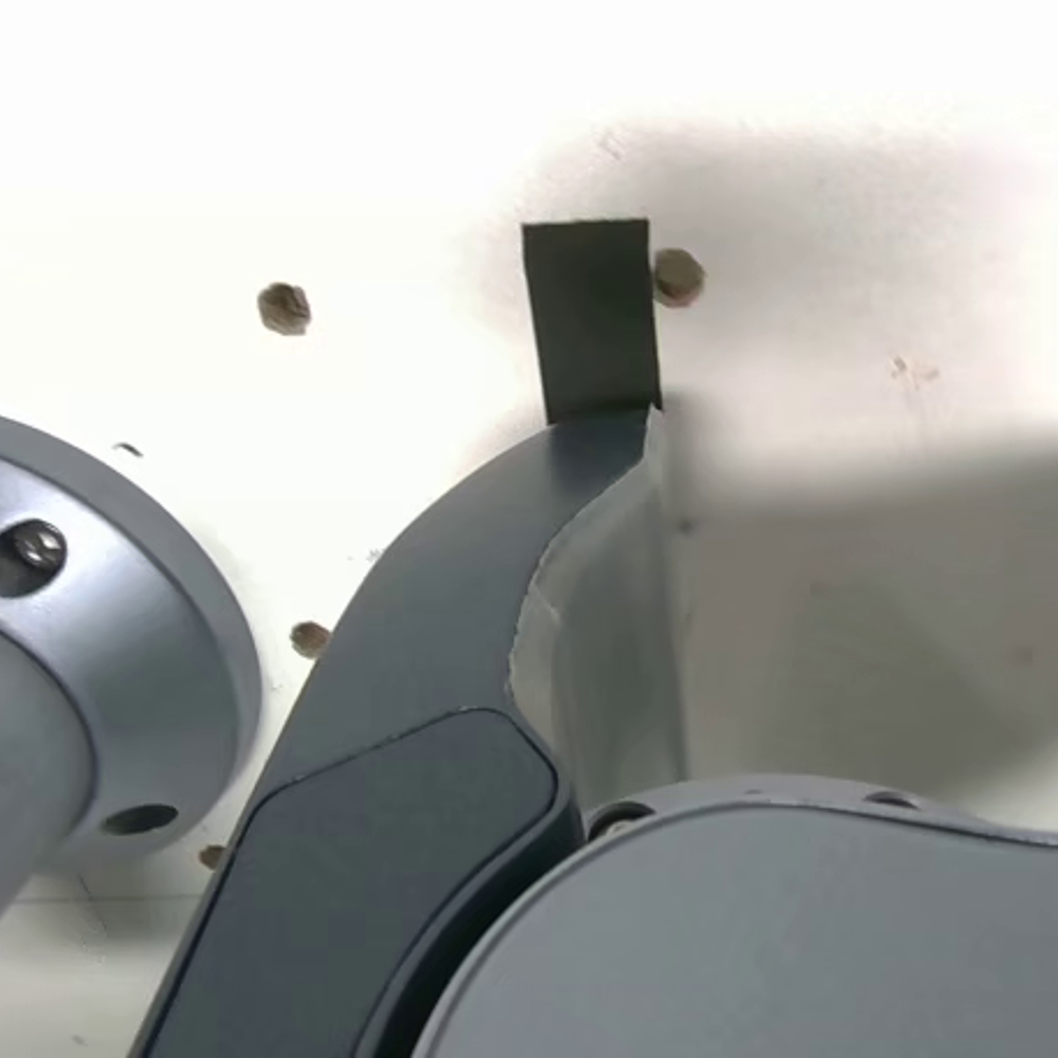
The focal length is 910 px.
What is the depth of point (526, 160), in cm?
13.7
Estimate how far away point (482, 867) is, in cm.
6.4
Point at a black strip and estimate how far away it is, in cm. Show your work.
Pixel: (586, 269)
Opposite edges: (533, 324), (653, 315)
Apparent size = √((653 - 533)² + (324 - 315)²) = 120 px
Physical size ≈ 2.0 cm
Depth = focal length · physical size / apparent size = 910 · 2.0 / 120 = 15.2 cm
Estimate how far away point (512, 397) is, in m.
0.154
